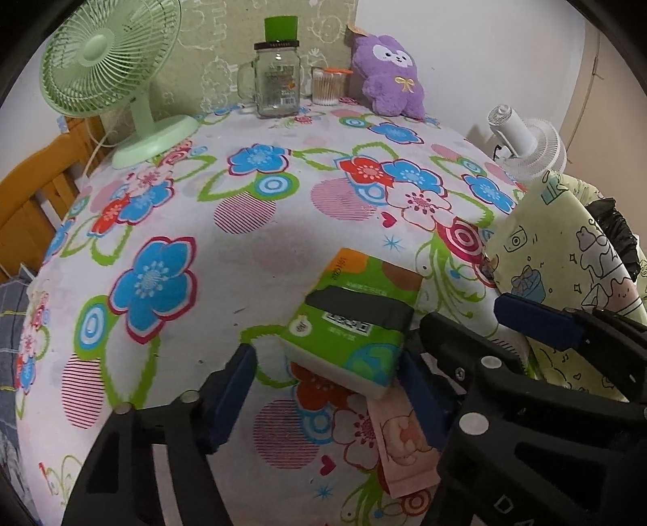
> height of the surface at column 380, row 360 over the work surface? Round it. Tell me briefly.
Its height is 3 cm.
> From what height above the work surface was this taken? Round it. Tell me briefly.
It's 13 cm up.
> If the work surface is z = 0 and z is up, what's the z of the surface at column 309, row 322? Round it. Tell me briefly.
It's 3 cm up.
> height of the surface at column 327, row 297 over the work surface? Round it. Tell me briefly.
It's 3 cm up.
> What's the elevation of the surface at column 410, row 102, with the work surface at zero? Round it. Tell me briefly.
It's 3 cm up.
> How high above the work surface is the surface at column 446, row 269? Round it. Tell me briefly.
Its height is 0 cm.
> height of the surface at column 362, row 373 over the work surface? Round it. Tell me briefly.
Its height is 3 cm.
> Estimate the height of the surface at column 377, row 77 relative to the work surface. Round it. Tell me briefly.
Its height is 7 cm.
